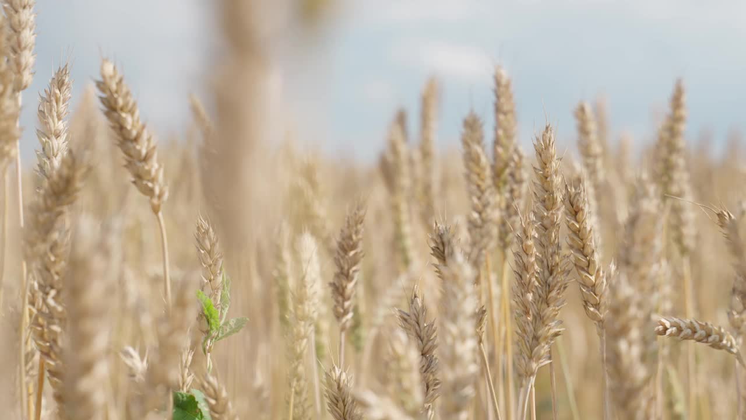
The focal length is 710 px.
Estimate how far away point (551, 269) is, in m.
0.311
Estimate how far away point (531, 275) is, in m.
0.321
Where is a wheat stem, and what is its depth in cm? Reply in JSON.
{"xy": [507, 335], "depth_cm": 38.7}
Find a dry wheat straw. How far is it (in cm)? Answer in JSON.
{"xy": [136, 151], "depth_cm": 31.4}
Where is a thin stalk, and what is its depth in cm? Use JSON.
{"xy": [492, 321], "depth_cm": 41.3}
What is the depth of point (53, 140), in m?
0.307
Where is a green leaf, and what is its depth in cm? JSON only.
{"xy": [225, 297], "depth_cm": 33.2}
